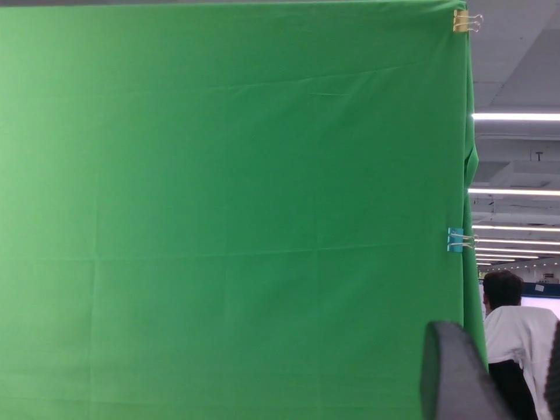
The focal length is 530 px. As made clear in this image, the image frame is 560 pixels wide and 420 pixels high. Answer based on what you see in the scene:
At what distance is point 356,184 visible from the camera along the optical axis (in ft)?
2.431

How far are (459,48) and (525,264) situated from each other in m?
5.123

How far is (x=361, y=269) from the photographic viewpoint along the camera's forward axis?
2.358 feet

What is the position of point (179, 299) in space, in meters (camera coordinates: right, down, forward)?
(-0.140, 0.126, 0.755)

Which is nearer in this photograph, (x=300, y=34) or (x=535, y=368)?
(x=300, y=34)

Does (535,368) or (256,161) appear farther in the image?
(535,368)

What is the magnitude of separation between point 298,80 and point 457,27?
0.240 m

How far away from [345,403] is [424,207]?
0.284 metres

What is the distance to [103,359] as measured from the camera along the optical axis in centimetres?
75.8

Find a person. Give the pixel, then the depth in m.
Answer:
[518,332], 1.977 m

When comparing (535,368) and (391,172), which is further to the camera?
(535,368)

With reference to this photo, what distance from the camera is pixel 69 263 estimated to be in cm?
79.4

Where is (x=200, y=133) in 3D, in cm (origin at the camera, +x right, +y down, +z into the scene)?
(-11.8, -11.3, 79.9)

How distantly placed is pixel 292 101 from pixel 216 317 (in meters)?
0.328

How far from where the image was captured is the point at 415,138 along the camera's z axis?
2.412 feet

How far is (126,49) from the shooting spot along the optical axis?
0.847 m

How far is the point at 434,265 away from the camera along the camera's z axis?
0.701 meters

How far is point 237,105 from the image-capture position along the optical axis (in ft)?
2.615
